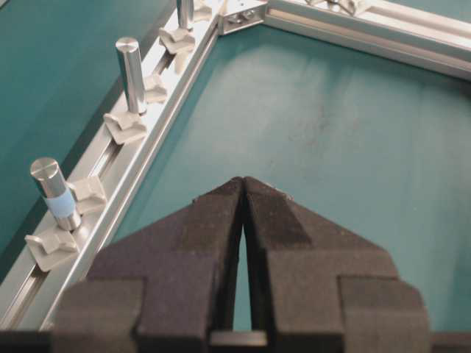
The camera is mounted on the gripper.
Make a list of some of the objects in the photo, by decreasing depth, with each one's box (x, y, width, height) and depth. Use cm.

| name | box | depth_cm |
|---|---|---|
| aluminum profile rail | [264, 0, 207, 80] | 34.4 |
| silver metal cylinder | [116, 38, 30, 76] | 24.5 |
| aluminum profile rail | [0, 0, 223, 330] | 23.5 |
| metal corner bracket | [0, 0, 471, 330] | 23.5 |
| silver metal cylinder | [30, 157, 51, 74] | 20.4 |

